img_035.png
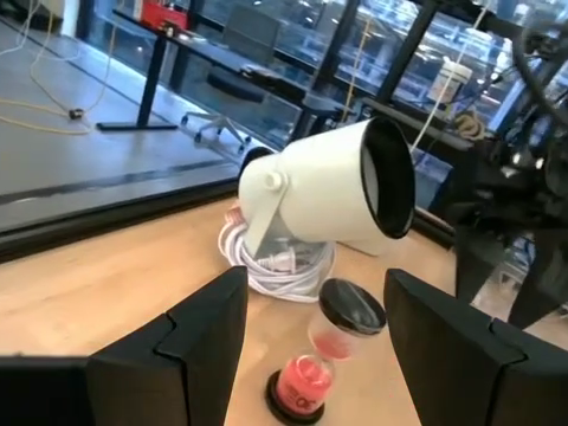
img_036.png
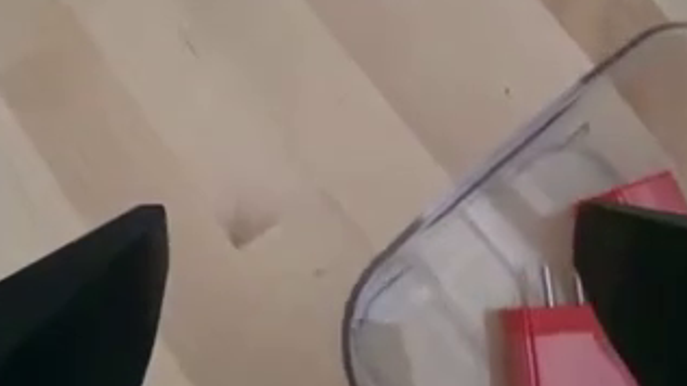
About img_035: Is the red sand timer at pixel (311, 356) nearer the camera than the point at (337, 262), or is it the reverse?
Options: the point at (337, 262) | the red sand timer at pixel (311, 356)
the red sand timer at pixel (311, 356)
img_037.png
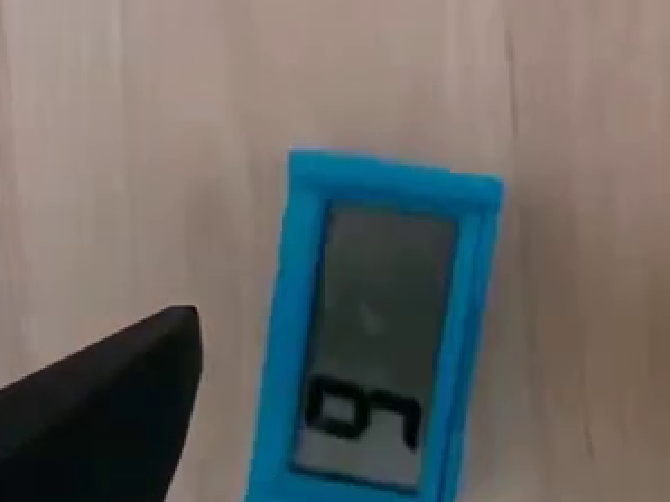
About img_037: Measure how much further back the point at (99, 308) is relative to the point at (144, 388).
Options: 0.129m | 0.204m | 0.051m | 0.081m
0.051m
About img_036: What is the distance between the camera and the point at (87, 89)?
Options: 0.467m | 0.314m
0.314m
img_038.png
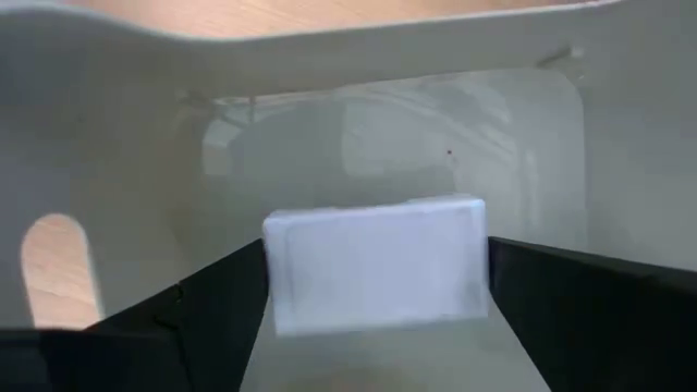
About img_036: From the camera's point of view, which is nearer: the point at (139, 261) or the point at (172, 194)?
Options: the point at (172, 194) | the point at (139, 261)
the point at (139, 261)
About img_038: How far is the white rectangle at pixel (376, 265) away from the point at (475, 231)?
0.030m.
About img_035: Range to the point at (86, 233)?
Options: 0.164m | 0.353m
0.353m
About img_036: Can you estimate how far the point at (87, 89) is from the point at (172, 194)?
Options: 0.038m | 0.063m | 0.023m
0.063m
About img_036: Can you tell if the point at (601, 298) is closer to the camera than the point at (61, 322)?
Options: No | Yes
No
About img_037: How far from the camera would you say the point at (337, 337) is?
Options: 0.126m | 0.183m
0.126m
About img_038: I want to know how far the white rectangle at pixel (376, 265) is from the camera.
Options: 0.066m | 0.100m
0.100m
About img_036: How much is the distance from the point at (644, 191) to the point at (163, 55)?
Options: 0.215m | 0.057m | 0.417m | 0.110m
0.215m
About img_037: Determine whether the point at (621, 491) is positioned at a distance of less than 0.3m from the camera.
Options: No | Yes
Yes
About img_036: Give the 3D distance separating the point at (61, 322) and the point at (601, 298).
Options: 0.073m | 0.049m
0.073m
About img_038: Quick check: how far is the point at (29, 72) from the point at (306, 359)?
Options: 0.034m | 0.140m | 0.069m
0.140m
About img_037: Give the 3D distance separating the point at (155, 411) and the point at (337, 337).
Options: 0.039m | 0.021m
0.039m
